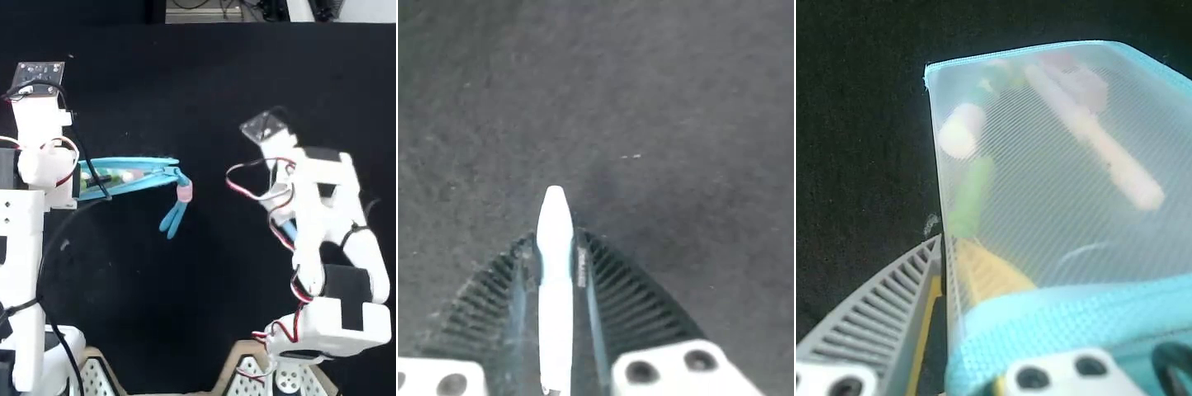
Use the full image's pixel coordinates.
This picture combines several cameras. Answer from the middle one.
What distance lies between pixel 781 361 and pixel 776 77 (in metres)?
0.129

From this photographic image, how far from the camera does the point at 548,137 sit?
0.422 feet

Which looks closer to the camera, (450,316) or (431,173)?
(450,316)

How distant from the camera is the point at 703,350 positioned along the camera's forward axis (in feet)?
0.267

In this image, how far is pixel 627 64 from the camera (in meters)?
0.121

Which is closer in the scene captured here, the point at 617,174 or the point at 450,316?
the point at 450,316

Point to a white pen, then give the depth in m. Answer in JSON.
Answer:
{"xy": [555, 272], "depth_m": 0.129}

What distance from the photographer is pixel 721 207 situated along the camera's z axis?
0.144 meters

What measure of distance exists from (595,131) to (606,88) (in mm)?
15

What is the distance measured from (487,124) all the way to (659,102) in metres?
0.059

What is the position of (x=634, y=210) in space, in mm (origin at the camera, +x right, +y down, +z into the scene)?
(15, 5, 142)

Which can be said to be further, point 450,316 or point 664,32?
point 664,32

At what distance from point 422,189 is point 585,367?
0.323 feet

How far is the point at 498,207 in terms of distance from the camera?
0.138 metres

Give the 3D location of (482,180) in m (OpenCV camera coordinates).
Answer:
(-0.041, -0.006, 0.133)

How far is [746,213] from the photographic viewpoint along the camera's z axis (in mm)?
146

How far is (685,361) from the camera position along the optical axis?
0.079 m

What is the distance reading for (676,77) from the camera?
12.4 cm
